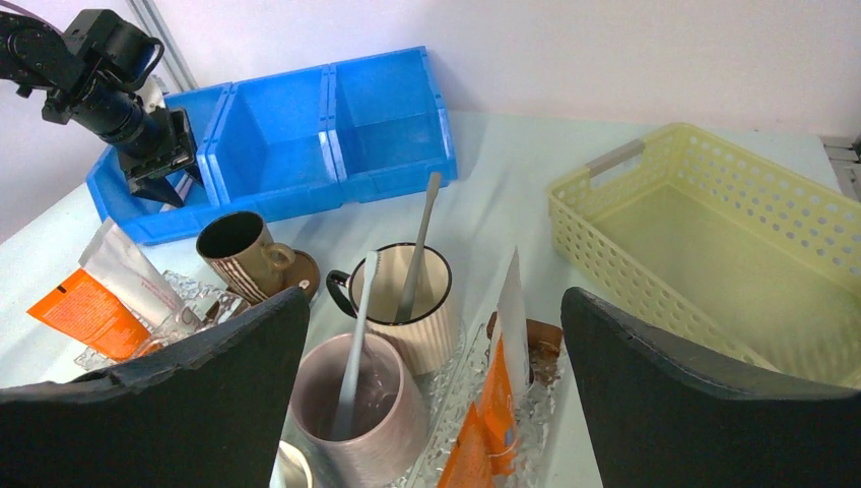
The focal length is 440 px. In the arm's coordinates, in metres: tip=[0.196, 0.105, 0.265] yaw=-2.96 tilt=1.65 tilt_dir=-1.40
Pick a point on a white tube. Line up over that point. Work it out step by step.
White tube: pixel (115, 261)
Where the gripper would land: (468, 429)
Offset right in the picture ~ -0.260 m
Offset up in the picture ~ 0.129 m
Picture right, in the arm's axes = (cos(yaw), sin(yaw)) = (cos(-2.96), sin(-2.96)) = (-0.984, -0.181)
Picture up, in the arm's axes = (-sin(yaw), cos(yaw)) = (0.181, -0.984)
Move = offset right * picture right + offset up * picture up = -0.260 * (-0.984, -0.181) + 0.129 * (0.181, -0.984) = (0.279, -0.080) m
Target = tip + move = (0.196, 0.105) + (0.279, -0.080) = (0.475, 0.025) m
Distance to move = sqrt(0.279**2 + (-0.080)**2) = 0.290 m
Lined up before moving (within 0.02 m)? 0.290 >= 0.02, so no
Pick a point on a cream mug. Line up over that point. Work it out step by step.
Cream mug: pixel (422, 338)
Where the gripper would land: (468, 429)
Offset right in the picture ~ -0.040 m
Offset up in the picture ~ 0.104 m
Picture right, in the arm's axes = (cos(yaw), sin(yaw)) = (cos(-2.96), sin(-2.96)) = (-0.984, -0.181)
Picture up, in the arm's axes = (-sin(yaw), cos(yaw)) = (0.181, -0.984)
Move = offset right * picture right + offset up * picture up = -0.040 * (-0.984, -0.181) + 0.104 * (0.181, -0.984) = (0.058, -0.095) m
Target = tip + move = (0.196, 0.105) + (0.058, -0.095) = (0.254, 0.010) m
Distance to move = sqrt(0.058**2 + (-0.095)**2) = 0.111 m
Lined up before moving (within 0.02 m)? 0.111 >= 0.02, so no
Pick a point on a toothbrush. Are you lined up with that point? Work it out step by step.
Toothbrush: pixel (342, 427)
Where the gripper would land: (468, 429)
Offset right in the picture ~ -0.109 m
Offset up in the picture ~ 0.045 m
Picture right, in the arm's axes = (cos(yaw), sin(yaw)) = (cos(-2.96), sin(-2.96)) = (-0.984, -0.181)
Picture up, in the arm's axes = (-sin(yaw), cos(yaw)) = (0.181, -0.984)
Move = offset right * picture right + offset up * picture up = -0.109 * (-0.984, -0.181) + 0.045 * (0.181, -0.984) = (0.115, -0.025) m
Target = tip + move = (0.196, 0.105) + (0.115, -0.025) = (0.311, 0.080) m
Distance to move = sqrt(0.115**2 + (-0.025)**2) = 0.118 m
Lined up (within 0.02 m)? 0.118 >= 0.02, so no
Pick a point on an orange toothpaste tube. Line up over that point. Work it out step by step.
Orange toothpaste tube: pixel (79, 309)
Where the gripper would land: (468, 429)
Offset right in the picture ~ -0.278 m
Offset up in the picture ~ 0.094 m
Picture right, in the arm's axes = (cos(yaw), sin(yaw)) = (cos(-2.96), sin(-2.96)) = (-0.984, -0.181)
Picture up, in the arm's axes = (-sin(yaw), cos(yaw)) = (0.181, -0.984)
Move = offset right * picture right + offset up * picture up = -0.278 * (-0.984, -0.181) + 0.094 * (0.181, -0.984) = (0.291, -0.042) m
Target = tip + move = (0.196, 0.105) + (0.291, -0.042) = (0.487, 0.063) m
Distance to move = sqrt(0.291**2 + (-0.042)**2) = 0.294 m
Lined up before moving (within 0.02 m)? 0.294 >= 0.02, so no
